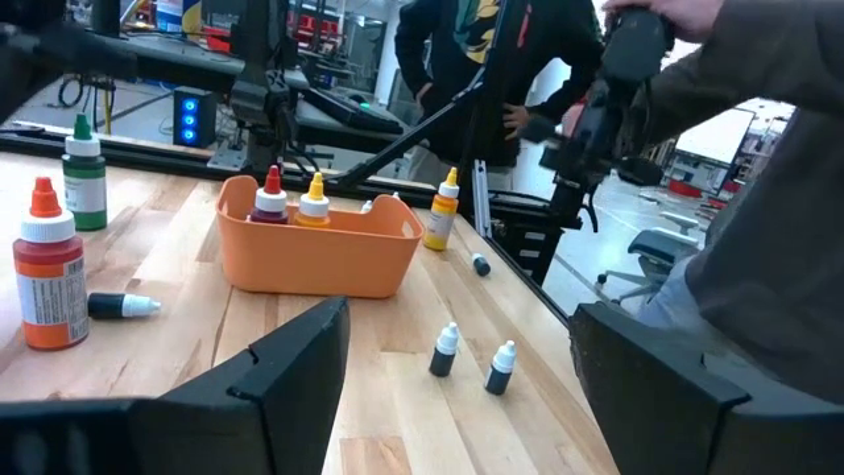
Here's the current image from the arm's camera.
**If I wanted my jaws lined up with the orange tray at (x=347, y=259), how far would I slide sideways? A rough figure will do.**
4 in to the left

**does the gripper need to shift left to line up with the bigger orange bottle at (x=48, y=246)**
Yes

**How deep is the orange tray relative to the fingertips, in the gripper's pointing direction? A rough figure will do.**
About 12 in

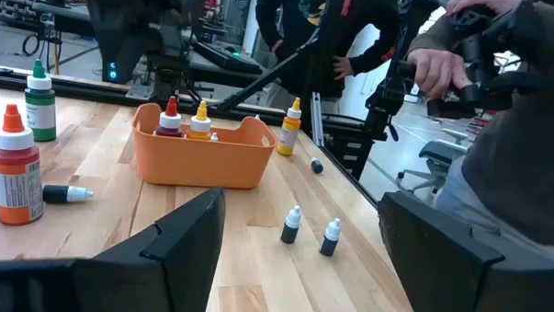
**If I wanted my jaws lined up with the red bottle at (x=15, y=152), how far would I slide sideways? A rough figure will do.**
10 in to the left

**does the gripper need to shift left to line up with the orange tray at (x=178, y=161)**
Yes

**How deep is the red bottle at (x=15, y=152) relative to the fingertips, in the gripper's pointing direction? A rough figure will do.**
About 7 in

